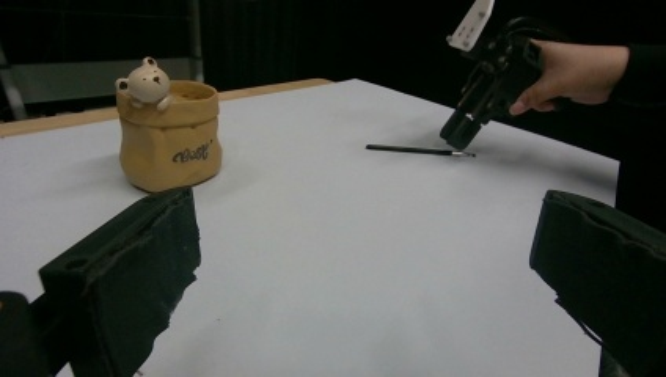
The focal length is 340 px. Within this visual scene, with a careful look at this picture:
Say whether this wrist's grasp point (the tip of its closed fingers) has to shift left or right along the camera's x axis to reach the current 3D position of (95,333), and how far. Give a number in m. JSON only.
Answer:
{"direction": "left", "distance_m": 0.049}

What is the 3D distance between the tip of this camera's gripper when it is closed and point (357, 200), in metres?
0.204

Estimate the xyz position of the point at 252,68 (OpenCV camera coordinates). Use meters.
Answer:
(-0.531, -0.803, 2.275)

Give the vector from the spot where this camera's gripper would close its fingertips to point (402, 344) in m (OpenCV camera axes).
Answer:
(0.029, 0.081, 0.076)

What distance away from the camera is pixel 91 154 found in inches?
12.78

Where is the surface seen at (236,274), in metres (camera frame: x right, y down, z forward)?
(-0.061, 0.055, 0.219)

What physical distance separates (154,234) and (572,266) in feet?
0.306

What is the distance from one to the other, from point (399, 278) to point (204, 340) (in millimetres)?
128

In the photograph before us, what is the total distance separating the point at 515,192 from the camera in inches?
14.82

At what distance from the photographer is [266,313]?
195 mm

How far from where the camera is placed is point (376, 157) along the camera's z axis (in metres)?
0.407

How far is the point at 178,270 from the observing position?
8.0 centimetres

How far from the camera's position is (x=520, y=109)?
39.5 cm

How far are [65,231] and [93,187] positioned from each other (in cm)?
5.9

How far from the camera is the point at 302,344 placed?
181 mm

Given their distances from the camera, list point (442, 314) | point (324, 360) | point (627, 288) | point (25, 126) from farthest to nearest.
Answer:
1. point (25, 126)
2. point (442, 314)
3. point (324, 360)
4. point (627, 288)

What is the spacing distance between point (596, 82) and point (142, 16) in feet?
5.976

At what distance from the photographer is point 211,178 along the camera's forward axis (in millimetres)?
317

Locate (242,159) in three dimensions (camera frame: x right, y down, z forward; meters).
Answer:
(-0.093, -0.030, 0.357)

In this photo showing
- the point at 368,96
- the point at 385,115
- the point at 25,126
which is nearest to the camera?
the point at 25,126

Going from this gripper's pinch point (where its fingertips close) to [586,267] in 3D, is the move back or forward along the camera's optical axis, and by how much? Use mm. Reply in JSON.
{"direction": "back", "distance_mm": 38}

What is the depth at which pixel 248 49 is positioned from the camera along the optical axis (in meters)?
2.206

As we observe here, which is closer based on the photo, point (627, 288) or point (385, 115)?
point (627, 288)

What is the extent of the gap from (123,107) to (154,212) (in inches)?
8.97

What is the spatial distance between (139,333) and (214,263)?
166 mm

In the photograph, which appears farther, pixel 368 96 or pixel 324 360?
pixel 368 96

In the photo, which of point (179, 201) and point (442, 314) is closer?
point (179, 201)
